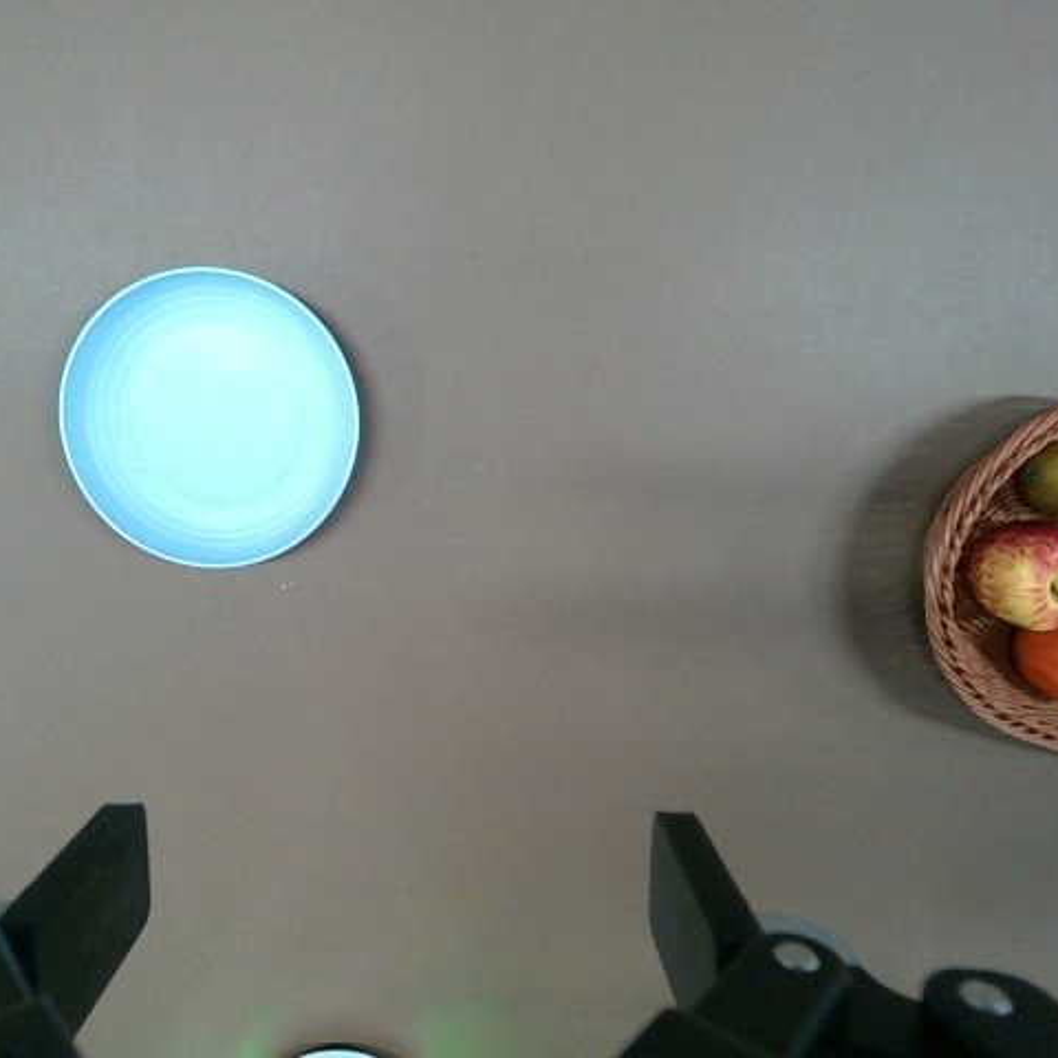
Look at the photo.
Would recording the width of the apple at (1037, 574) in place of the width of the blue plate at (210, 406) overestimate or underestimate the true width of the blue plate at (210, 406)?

underestimate

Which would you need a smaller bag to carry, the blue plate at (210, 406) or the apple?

the apple

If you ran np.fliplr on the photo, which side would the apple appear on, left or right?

left

